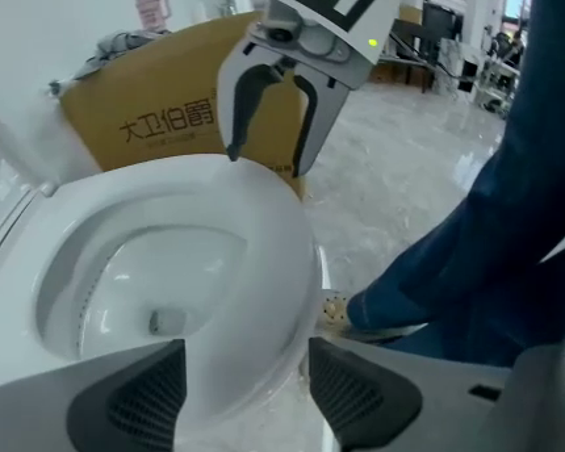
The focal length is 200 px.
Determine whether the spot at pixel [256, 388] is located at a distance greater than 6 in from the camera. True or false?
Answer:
False.
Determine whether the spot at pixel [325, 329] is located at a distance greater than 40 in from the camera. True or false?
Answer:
False.
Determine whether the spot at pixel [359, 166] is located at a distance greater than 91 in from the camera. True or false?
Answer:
False.
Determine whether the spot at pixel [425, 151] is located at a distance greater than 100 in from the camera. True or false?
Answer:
False.
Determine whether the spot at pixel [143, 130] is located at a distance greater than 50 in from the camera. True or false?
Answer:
False.
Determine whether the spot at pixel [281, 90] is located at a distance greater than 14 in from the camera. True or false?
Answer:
True.
